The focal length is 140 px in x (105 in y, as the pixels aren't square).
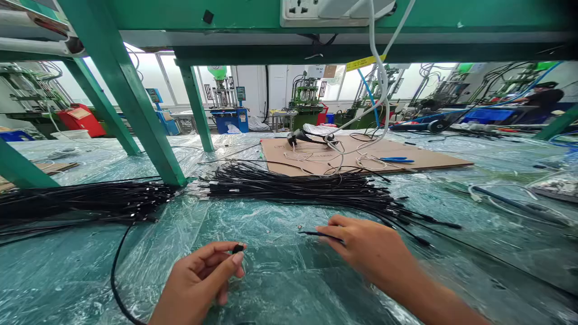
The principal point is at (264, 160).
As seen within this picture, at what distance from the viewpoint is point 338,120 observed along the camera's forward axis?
4735 millimetres

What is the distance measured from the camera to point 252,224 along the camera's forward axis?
309 millimetres

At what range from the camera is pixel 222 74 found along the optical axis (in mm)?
2570

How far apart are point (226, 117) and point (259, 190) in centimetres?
359.6

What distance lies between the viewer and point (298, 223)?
306mm

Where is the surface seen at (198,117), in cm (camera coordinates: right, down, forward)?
(-28.8, -25.1, 61.8)

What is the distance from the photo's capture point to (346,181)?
43.1cm

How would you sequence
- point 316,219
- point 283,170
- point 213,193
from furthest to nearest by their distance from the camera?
point 283,170 > point 213,193 > point 316,219

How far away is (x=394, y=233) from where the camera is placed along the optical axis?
6.94 inches

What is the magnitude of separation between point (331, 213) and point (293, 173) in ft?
0.667

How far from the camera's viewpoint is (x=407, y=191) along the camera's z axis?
415 mm

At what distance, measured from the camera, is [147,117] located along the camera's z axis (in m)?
0.301

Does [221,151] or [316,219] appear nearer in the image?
[316,219]

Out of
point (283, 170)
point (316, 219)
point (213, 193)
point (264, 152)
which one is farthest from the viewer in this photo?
point (264, 152)

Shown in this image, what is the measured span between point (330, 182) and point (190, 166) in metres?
0.530

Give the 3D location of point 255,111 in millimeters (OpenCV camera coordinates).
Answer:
(-245, -2015, 4379)

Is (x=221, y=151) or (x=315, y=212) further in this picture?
(x=221, y=151)

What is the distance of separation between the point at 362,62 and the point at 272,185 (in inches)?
14.62

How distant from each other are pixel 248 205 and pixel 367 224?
0.841 ft

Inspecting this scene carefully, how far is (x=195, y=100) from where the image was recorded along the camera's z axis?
0.570 meters

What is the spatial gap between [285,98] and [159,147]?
4.286 metres

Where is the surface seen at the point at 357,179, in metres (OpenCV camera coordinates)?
(0.297, 0.083, 0.446)

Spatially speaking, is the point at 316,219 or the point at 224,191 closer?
the point at 316,219
